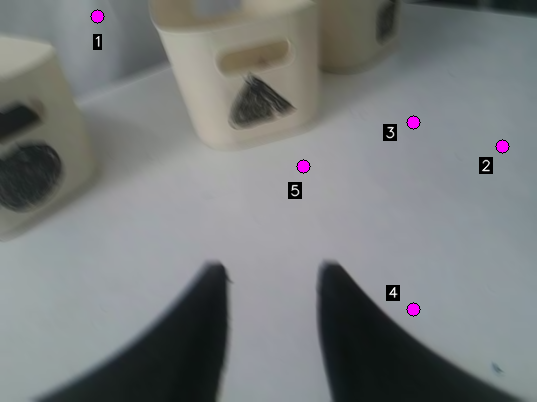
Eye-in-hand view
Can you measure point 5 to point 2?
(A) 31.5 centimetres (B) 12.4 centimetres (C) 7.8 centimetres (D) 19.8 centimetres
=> (D)
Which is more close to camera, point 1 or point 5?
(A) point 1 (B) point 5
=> (B)
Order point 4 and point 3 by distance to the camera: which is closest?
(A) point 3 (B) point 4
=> (B)
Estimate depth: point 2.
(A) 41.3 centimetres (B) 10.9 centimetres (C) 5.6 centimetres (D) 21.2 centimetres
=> (A)
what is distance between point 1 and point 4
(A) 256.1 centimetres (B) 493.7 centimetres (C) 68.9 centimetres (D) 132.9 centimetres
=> (C)
